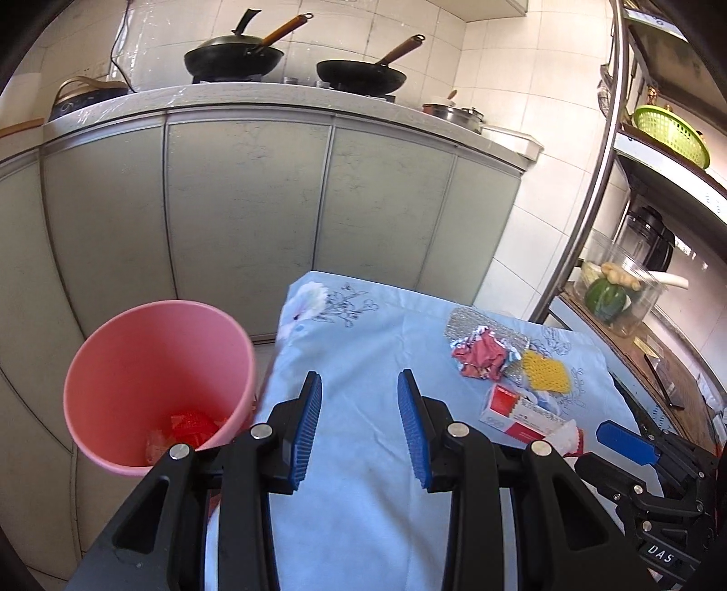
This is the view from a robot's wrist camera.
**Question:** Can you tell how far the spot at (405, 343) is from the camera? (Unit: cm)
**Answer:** 32.9 centimetres

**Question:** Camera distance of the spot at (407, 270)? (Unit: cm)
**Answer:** 94.1 centimetres

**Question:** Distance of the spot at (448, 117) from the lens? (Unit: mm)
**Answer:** 748 millimetres

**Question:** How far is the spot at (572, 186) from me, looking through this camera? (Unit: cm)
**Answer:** 69.5 centimetres

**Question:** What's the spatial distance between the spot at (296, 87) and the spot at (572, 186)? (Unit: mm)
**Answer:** 906 millimetres

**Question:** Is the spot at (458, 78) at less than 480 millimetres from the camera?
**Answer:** No

